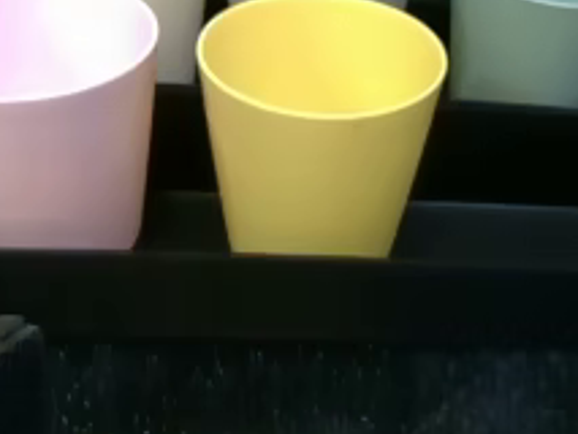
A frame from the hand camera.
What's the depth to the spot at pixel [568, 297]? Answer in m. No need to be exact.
0.28 m
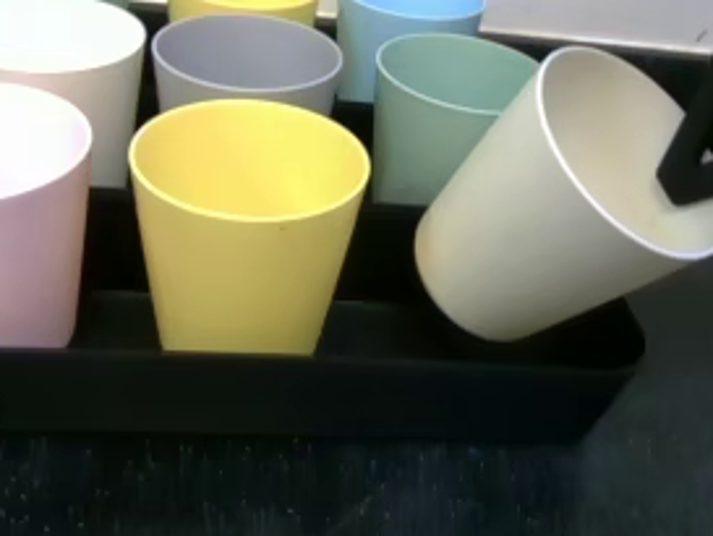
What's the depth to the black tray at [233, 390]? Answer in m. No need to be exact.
0.28 m
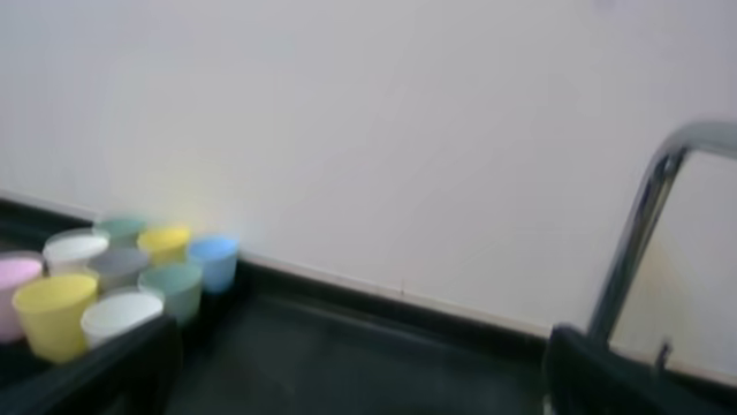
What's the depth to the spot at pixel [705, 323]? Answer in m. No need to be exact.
0.46 m
